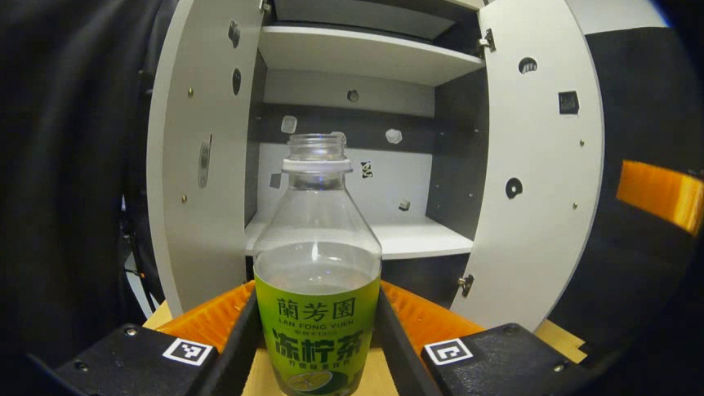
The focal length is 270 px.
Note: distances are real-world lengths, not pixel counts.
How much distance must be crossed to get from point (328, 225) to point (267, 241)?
0.03 metres

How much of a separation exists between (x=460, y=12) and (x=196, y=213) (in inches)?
26.88

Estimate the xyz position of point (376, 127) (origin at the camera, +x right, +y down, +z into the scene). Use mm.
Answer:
(70, -211, 672)

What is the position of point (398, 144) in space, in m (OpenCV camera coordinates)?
(0.131, -0.162, 0.693)

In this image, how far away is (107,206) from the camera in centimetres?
46.4

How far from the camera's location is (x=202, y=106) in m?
0.19

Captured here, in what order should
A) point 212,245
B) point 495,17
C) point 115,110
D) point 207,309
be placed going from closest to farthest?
point 207,309 → point 212,245 → point 495,17 → point 115,110

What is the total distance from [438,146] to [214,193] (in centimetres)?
59.8

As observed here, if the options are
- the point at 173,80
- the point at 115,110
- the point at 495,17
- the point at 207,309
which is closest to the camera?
the point at 207,309

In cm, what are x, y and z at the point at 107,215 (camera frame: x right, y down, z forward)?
(-63.9, 8.3, 46.5)

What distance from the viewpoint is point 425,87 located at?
0.68 m

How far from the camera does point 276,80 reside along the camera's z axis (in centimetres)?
59.3

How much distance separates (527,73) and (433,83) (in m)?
0.36

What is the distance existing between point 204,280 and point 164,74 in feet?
0.71

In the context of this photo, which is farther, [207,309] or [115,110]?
[115,110]

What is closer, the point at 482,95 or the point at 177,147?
the point at 177,147

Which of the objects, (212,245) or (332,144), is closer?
(332,144)

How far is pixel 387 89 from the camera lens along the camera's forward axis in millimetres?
661

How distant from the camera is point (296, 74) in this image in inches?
23.71

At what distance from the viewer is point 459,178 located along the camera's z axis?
22.99 inches

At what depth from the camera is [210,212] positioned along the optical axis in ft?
0.80

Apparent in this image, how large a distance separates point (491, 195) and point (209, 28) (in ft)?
1.71

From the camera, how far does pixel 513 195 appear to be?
0.39 metres
